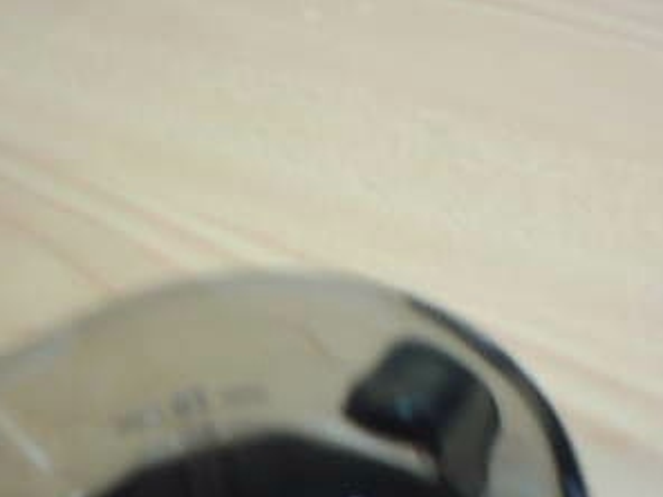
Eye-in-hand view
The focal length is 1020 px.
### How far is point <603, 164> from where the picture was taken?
23 cm

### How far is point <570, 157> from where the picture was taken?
23 cm

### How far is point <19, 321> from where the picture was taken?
20 cm

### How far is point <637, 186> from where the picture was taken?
22 cm

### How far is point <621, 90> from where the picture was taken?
25 cm

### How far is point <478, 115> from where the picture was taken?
25 cm

